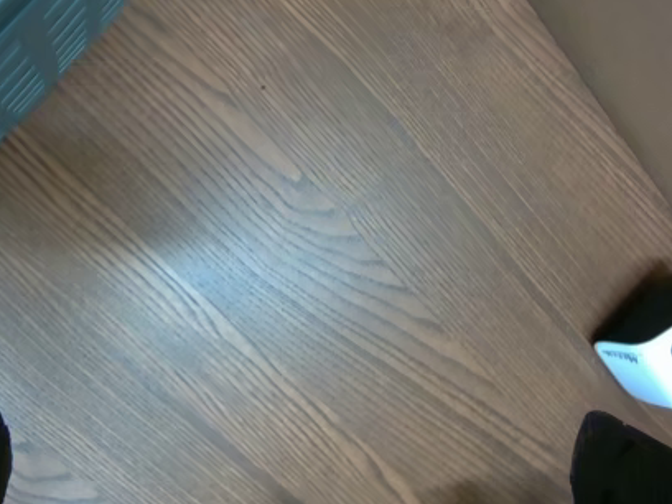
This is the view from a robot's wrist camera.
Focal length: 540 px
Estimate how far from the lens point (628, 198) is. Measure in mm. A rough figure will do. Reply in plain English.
The depth at point (628, 198) is 544 mm.
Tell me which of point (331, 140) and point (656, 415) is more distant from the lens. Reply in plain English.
Checking point (331, 140) against point (656, 415), the farther from the camera turns out to be point (656, 415).
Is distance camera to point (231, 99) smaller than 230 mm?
No.
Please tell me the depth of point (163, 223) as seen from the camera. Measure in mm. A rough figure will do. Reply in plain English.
From where the picture was taken, point (163, 223) is about 385 mm away.
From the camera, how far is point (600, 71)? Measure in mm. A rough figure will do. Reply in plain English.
In camera coordinates, point (600, 71) has a depth of 499 mm.
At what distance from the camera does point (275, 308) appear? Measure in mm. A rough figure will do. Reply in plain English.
The camera is separated from point (275, 308) by 424 mm.
